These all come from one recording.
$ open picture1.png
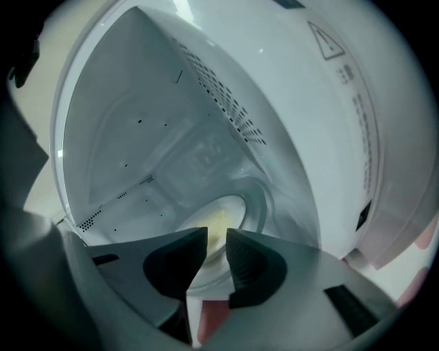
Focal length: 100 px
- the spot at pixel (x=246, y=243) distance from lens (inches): 3
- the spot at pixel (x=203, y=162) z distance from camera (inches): 11
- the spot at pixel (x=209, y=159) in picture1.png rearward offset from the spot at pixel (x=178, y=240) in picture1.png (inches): 8
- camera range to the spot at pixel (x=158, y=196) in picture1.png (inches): 12
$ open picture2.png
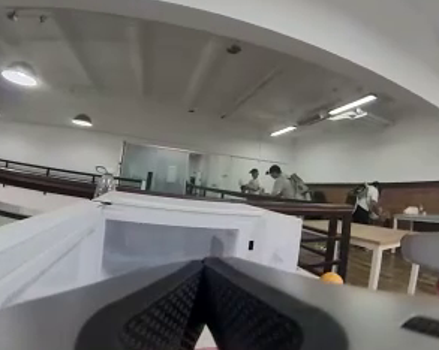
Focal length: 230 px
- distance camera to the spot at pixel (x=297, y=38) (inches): 55
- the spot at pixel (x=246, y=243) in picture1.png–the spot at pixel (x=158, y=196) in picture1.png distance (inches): 13
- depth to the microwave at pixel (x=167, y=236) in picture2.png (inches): 18
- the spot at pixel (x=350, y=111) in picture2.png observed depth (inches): 156
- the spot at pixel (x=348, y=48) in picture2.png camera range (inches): 61
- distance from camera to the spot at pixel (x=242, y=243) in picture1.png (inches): 3
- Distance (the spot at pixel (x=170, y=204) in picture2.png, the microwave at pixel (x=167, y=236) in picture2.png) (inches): 3
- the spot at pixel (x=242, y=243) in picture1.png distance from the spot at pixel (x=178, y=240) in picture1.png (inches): 2
